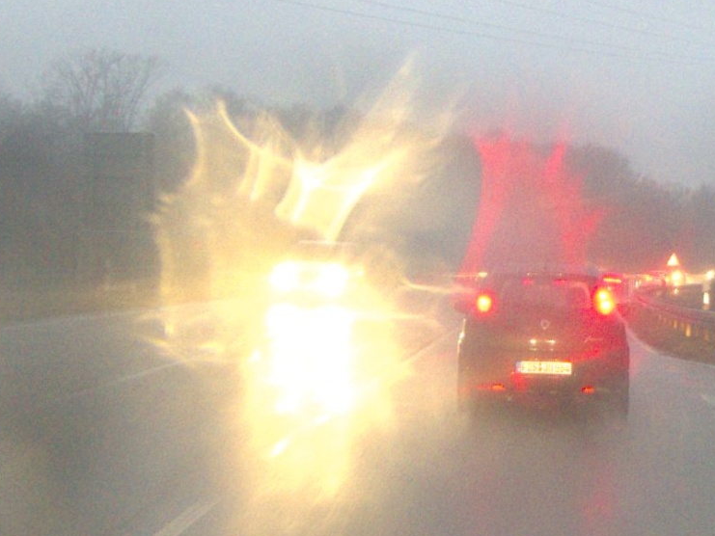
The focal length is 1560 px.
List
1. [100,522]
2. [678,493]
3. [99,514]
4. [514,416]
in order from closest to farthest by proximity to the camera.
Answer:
1. [100,522]
2. [99,514]
3. [678,493]
4. [514,416]

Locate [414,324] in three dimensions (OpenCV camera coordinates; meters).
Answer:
(0.50, 0.47, 13.62)

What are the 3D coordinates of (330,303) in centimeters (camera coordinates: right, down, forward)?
(-78, 102, 4776)

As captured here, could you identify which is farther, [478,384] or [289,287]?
[289,287]

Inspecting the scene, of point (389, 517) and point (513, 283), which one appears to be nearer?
point (389, 517)

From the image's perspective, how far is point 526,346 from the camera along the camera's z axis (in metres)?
13.6

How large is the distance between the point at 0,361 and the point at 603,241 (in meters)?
6.57

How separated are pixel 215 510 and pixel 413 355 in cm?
488

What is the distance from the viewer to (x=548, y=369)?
13.6 metres

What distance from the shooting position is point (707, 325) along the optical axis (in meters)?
28.6

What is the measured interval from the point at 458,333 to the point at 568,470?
59.9 inches

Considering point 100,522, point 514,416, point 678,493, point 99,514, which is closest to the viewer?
point 100,522

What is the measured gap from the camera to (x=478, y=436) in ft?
44.6

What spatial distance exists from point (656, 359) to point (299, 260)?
3430cm

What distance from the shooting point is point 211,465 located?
1121 centimetres

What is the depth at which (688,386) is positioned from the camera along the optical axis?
529 inches

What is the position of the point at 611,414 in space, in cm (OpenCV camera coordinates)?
(222, 122, 1353)

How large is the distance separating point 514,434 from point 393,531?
17.1 feet

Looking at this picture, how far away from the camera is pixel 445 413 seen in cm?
1357

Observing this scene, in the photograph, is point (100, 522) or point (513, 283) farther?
point (513, 283)

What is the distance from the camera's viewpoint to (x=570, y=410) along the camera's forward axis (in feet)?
44.4

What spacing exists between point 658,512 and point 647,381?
4.26 meters

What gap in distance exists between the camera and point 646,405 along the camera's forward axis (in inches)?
534
